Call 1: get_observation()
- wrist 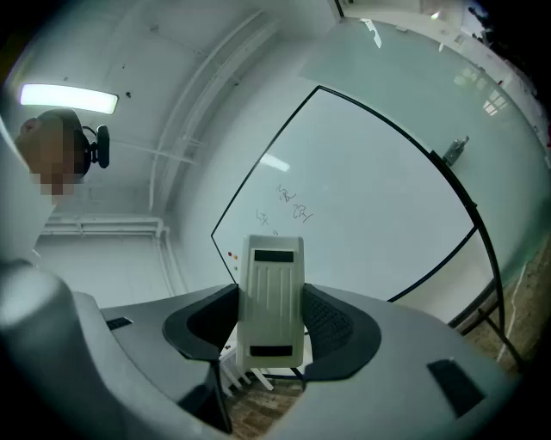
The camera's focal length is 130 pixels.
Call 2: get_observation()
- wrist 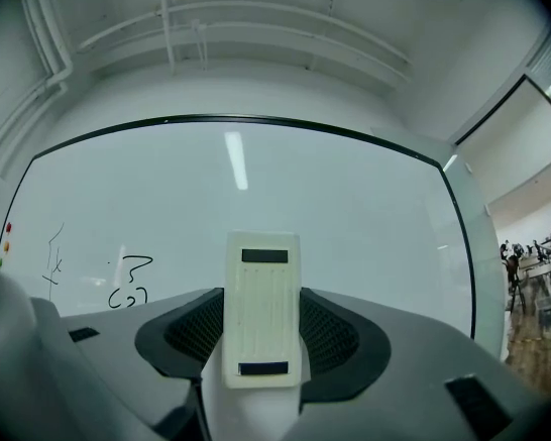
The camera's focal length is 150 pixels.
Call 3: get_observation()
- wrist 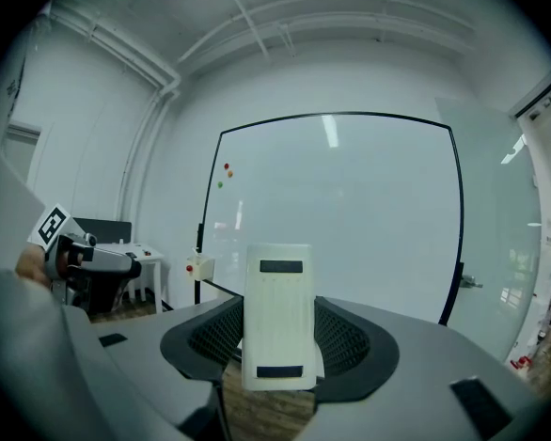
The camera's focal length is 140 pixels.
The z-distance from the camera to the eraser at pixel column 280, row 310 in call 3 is 3.7 in.
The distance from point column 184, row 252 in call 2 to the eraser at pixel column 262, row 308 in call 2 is 3.3 in.
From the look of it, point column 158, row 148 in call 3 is 58.9 in from the camera.
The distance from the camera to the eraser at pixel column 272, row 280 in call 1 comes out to 3.6 in.
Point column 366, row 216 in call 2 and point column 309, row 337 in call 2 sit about 5.4 in from each other.
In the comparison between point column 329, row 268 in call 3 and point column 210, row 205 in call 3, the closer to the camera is point column 329, row 268 in call 3.
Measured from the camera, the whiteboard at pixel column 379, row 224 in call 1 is 14.6 in away.
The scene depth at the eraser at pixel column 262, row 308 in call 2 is 3.5 in.
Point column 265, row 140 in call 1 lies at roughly 41.3 in from the camera.
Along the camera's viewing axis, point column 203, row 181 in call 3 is 47.1 in out.
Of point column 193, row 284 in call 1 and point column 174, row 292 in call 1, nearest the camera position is point column 174, row 292 in call 1.
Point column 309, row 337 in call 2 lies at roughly 3.0 in from the camera.
